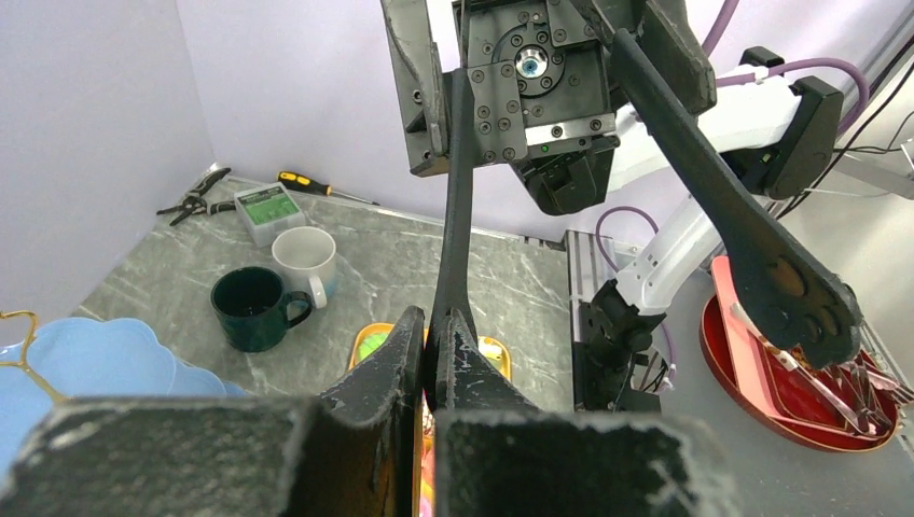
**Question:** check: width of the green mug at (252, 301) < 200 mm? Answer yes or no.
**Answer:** Yes.

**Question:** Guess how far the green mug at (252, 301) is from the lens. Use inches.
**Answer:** 25.6

